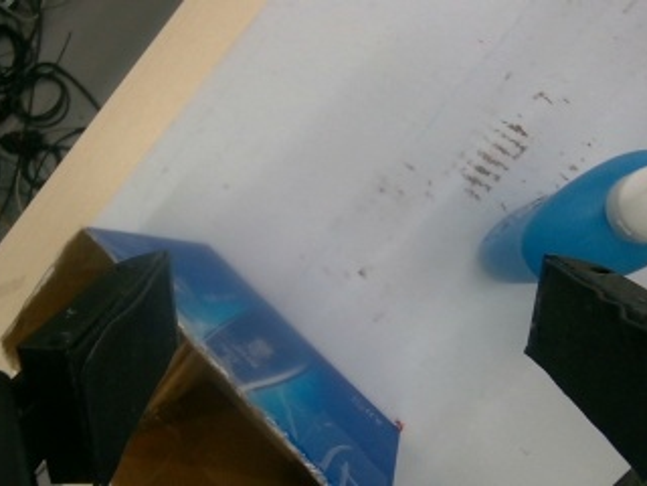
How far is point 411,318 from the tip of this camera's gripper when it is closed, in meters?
0.286

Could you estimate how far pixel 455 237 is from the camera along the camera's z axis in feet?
1.254

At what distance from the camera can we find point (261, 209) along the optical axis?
0.416m

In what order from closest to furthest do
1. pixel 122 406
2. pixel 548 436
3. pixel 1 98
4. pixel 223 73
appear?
pixel 122 406, pixel 548 436, pixel 223 73, pixel 1 98

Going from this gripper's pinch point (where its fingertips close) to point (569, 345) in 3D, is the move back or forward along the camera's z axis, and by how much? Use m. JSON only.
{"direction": "back", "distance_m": 0.026}

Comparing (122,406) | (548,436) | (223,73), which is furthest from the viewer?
(223,73)

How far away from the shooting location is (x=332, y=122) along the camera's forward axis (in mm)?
409

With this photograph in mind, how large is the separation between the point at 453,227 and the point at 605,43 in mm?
196

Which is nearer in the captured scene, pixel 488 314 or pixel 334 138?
pixel 488 314

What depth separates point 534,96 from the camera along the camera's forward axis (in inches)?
14.88

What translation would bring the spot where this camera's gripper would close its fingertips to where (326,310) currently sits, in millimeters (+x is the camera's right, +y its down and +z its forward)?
(-3, 54, 285)

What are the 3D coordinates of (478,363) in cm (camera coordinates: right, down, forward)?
(13.0, 10.1, 37.3)

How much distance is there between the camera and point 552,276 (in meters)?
0.092

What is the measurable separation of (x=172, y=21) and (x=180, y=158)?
15.9 centimetres

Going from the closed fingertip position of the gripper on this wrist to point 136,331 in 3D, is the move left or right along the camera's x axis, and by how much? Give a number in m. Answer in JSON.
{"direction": "left", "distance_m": 0.039}

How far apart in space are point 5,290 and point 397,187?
0.451m

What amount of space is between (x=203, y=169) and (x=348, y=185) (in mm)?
146

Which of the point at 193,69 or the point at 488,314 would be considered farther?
the point at 193,69

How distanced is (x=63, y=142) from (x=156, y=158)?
99.2 cm

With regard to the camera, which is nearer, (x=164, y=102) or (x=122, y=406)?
(x=122, y=406)

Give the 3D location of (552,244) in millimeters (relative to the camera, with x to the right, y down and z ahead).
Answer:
(114, 0, 221)

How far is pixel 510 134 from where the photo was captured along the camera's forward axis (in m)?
0.380

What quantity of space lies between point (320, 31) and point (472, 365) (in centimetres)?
33.3

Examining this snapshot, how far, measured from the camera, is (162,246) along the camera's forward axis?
328 mm

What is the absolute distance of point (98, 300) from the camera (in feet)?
0.243

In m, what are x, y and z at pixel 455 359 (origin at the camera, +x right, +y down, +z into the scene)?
(0.112, 0.099, 0.376)

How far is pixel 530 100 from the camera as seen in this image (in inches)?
14.90
